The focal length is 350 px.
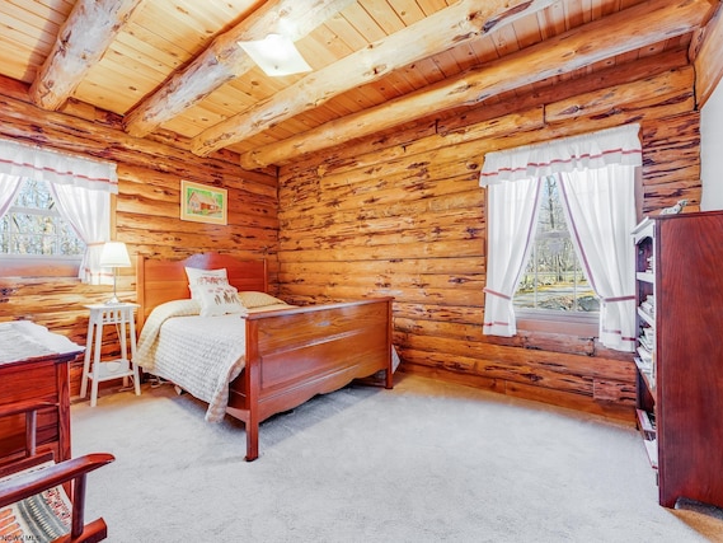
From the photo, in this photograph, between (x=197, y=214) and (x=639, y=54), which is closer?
(x=639, y=54)

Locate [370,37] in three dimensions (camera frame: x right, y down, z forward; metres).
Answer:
(0.06, -1.51, 2.28)

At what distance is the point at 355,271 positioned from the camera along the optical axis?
4.03 m

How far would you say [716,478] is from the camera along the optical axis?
1.54m

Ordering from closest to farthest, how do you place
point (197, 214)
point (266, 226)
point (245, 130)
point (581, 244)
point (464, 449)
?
point (464, 449) < point (581, 244) < point (245, 130) < point (197, 214) < point (266, 226)

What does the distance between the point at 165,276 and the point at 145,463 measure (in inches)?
81.7

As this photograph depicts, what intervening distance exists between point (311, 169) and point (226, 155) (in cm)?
102

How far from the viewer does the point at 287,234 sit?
15.6ft

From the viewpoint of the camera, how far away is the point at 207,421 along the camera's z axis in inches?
92.1

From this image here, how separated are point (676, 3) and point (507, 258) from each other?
1785 mm

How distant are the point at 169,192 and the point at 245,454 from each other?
288cm

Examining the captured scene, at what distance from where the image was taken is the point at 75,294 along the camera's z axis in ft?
10.3

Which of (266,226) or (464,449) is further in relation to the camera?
(266,226)

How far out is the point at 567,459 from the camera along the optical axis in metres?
2.03

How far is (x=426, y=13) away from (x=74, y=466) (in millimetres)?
2563

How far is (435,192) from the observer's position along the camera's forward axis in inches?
135

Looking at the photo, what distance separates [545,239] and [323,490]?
256cm

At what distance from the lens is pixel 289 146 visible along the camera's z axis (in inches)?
153

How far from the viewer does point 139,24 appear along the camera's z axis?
2.15 metres

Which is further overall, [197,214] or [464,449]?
[197,214]

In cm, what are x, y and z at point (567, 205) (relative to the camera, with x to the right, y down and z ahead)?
(159, -51, 271)

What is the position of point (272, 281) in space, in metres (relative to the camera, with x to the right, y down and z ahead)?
(-1.21, 0.14, 4.80)

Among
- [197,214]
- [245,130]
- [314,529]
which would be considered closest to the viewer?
[314,529]
